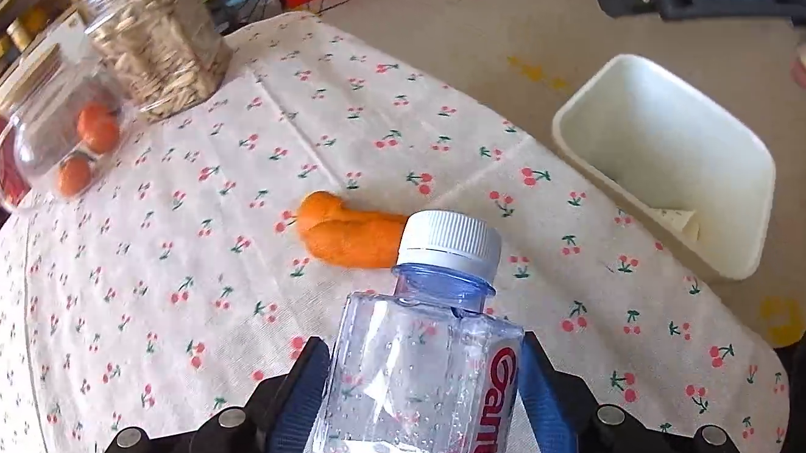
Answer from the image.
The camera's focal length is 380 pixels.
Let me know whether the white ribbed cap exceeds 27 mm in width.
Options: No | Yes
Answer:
No
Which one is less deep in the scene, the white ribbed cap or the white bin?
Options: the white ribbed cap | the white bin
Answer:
the white ribbed cap
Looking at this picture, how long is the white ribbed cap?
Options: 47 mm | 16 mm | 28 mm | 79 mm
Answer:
28 mm
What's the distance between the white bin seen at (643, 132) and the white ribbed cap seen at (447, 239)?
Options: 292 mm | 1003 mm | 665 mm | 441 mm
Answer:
441 mm
